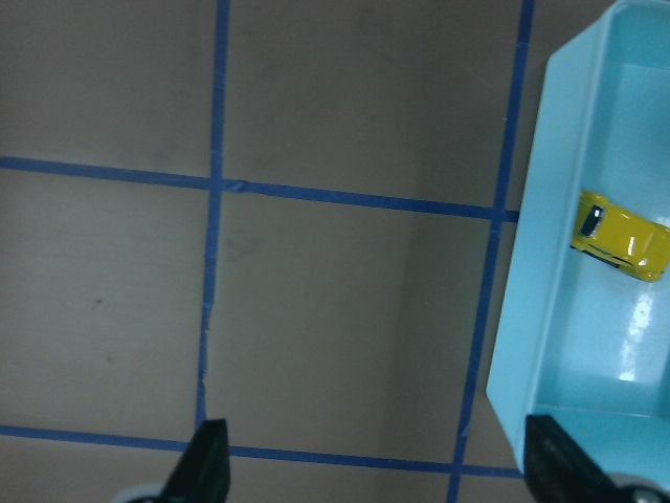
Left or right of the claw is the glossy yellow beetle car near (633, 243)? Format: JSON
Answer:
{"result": "right"}
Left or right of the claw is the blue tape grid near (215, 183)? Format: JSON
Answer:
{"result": "left"}
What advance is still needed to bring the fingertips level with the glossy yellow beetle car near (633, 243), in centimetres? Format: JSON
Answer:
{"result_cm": 22.8}
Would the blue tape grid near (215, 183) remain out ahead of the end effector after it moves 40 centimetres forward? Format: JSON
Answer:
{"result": false}
